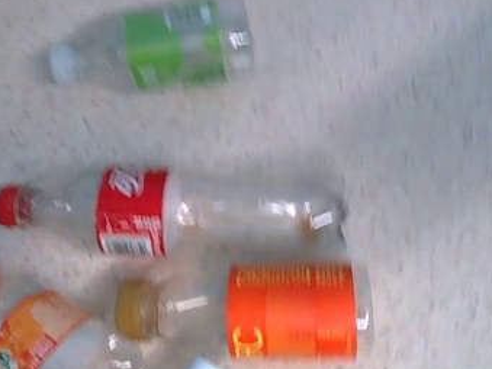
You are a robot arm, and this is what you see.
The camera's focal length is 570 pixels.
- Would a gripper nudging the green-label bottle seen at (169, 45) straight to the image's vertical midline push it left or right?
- Right
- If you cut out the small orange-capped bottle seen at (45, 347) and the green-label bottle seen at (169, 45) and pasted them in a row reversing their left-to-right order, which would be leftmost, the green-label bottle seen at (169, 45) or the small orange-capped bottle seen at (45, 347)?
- The green-label bottle
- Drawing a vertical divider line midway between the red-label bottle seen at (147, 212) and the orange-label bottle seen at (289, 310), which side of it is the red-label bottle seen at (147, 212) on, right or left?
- Left
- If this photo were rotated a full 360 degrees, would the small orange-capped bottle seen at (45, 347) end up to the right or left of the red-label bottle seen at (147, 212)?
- Left
